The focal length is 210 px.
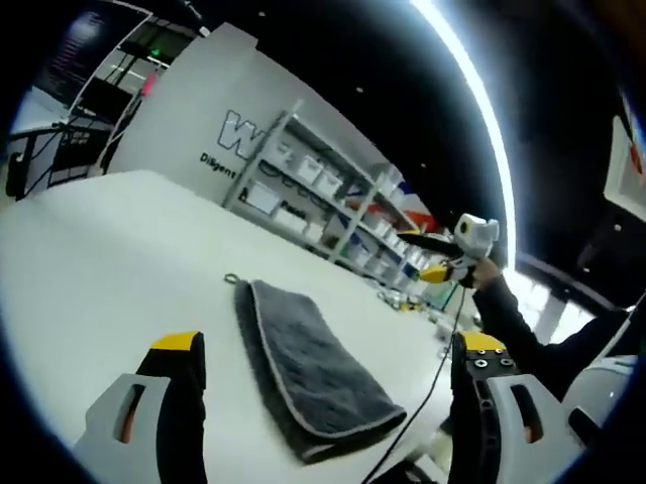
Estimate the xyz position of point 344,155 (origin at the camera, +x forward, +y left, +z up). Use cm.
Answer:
(249.1, -21.9, 105.5)

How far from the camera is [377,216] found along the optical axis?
328.2 cm

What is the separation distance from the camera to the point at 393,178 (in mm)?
3037

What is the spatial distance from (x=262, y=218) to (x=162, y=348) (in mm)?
2401

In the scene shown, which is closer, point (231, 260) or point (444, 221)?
point (231, 260)

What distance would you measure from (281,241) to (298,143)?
2033mm

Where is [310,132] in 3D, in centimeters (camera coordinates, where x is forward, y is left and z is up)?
(226.1, 19.3, 126.5)

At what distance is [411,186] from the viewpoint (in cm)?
415.5

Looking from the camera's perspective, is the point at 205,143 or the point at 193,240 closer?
the point at 193,240

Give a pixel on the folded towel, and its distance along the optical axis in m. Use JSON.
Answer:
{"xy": [308, 373], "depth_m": 0.225}

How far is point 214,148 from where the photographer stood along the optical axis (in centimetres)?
222.2

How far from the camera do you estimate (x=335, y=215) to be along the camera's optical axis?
3431mm

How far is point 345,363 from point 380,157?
387.6 cm

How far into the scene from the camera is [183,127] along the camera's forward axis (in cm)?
186.5

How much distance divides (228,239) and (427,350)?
0.824 metres

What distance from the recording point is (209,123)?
205.3 centimetres

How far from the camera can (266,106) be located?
2360 millimetres

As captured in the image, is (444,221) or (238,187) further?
(444,221)
